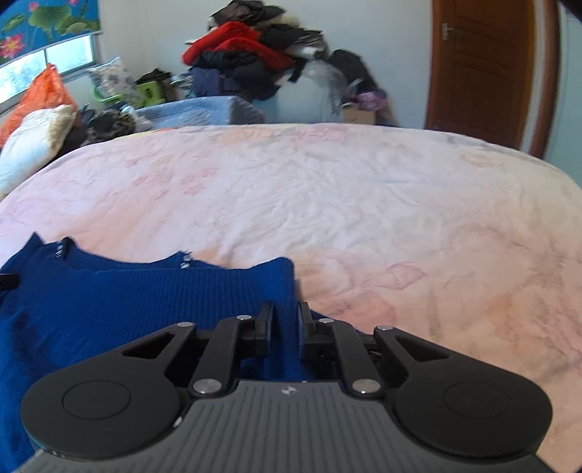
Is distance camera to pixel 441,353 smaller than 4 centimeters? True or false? false
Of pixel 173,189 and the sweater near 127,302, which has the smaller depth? sweater near 127,302
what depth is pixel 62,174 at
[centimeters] 40.7
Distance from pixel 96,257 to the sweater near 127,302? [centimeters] 11.1
